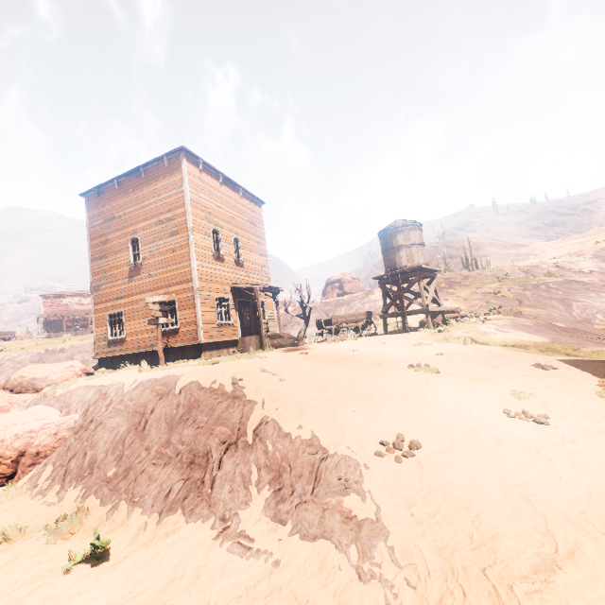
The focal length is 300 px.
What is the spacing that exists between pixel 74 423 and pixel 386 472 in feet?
29.8

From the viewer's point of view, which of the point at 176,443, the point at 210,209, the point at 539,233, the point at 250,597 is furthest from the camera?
the point at 539,233

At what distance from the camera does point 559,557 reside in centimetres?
310

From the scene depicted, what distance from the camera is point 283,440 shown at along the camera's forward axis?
222 inches

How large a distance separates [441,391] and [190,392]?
6459 millimetres

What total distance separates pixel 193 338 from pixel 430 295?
12.8 meters

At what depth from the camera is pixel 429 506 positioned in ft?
12.7

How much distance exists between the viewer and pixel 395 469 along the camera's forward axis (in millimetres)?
4598

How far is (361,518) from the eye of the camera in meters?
3.99

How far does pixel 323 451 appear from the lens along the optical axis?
516 cm

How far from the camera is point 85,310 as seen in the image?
4888cm

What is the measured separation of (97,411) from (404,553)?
8984 mm

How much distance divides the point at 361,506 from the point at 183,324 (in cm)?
1331

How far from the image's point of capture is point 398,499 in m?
4.04

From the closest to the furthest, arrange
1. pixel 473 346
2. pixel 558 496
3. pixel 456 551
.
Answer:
pixel 456 551 < pixel 558 496 < pixel 473 346

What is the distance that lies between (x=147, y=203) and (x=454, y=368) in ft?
56.0

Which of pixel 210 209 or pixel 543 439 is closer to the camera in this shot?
pixel 543 439

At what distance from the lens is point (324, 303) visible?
1615 inches

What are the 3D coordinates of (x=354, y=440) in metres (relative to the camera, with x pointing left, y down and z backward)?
(-0.91, 2.45, -5.36)

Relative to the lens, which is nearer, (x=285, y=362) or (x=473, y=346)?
(x=285, y=362)

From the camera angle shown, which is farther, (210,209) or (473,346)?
(210,209)

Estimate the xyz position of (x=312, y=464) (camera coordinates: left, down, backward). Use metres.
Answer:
(-0.16, 2.69, -5.02)

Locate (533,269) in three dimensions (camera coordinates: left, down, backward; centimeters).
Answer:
(-2462, -347, -3222)
